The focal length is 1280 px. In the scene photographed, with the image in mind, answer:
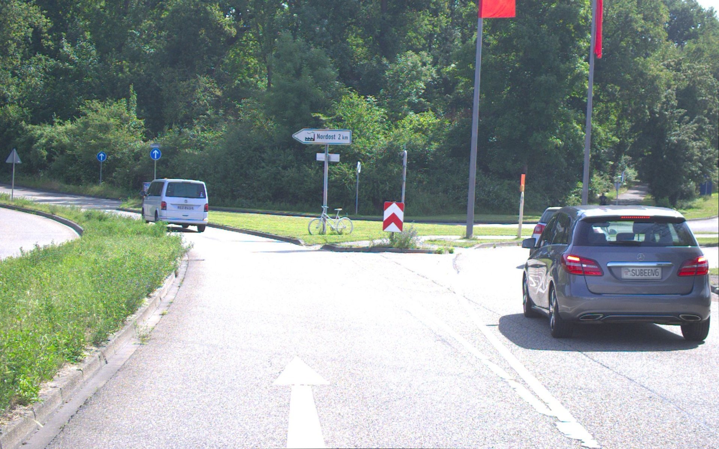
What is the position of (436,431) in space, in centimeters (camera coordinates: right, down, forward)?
(53, 142, 864)

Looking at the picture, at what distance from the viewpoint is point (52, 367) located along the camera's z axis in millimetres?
9357

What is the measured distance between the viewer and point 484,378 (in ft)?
37.4

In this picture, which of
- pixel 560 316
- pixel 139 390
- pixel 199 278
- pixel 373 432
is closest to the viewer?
pixel 373 432

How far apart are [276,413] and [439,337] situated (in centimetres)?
575

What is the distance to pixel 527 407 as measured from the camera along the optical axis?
385 inches

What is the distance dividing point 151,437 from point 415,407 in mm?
2285

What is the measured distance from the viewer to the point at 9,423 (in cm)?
789

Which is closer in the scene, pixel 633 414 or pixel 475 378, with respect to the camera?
pixel 633 414

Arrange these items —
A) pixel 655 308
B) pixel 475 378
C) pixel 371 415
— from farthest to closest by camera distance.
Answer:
pixel 655 308, pixel 475 378, pixel 371 415

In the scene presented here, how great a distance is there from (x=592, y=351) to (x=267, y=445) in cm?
641

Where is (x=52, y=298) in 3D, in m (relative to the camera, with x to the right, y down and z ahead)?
(-3.25, 0.84, 13.70)

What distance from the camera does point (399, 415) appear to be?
9.20 m

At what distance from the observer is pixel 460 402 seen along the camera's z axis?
1002 cm

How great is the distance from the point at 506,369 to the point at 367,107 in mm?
63751

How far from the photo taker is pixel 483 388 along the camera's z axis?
10805mm

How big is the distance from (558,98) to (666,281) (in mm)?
63025

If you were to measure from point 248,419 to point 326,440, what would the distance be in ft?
3.11

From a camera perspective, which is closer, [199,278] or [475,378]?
[475,378]

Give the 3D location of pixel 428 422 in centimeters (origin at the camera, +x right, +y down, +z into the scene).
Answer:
(50, 142, 903)

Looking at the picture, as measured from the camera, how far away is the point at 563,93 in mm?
75075

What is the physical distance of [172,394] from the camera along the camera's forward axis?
10162 millimetres

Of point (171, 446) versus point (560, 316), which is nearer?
point (171, 446)
